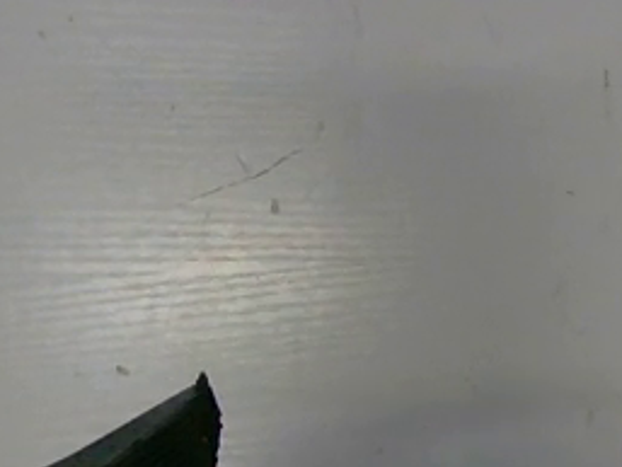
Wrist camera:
range to the spot at (223, 114) ... 29.3 centimeters
the spot at (52, 252) to the spot at (514, 417) straight line ... 14.4 centimeters
estimated depth of the spot at (194, 257) ... 28.7 centimeters
range to the spot at (139, 42) ... 29.6 centimeters
range to the spot at (514, 417) ... 28.1 centimeters
distance camera to the spot at (90, 39) ... 29.6 centimeters
camera range to the spot at (52, 252) ... 28.7 centimeters
Euclidean distance the spot at (223, 114) to the spot at (90, 39) ... 4.4 centimeters
